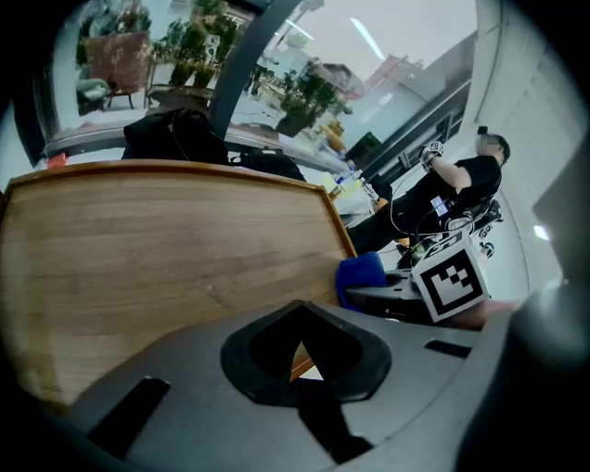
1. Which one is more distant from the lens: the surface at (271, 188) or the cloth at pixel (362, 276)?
the surface at (271, 188)
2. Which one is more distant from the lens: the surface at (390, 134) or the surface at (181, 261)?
the surface at (390, 134)
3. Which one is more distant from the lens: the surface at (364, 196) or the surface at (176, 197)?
the surface at (364, 196)
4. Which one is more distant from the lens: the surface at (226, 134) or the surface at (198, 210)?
the surface at (226, 134)
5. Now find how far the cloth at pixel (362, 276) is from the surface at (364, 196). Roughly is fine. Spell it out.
fifty-five inches
